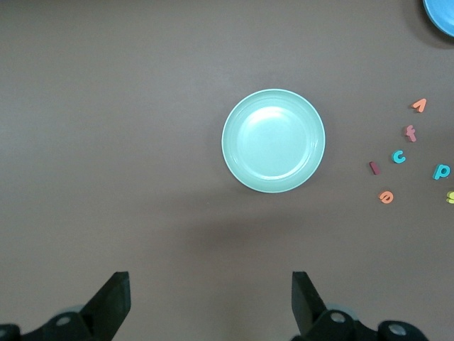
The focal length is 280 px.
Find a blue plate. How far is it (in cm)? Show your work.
Pixel: (273, 134)
Edges: (273, 89), (273, 192)
Size in the image = 192 - 89 = 103 px
True size ≈ 19.8 cm
Distance = focal length * true size / size in the image = 280 * 19.8 / 103 = 53.8 cm
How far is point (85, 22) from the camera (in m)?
0.522
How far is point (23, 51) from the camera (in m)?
0.534
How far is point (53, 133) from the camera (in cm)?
55.7
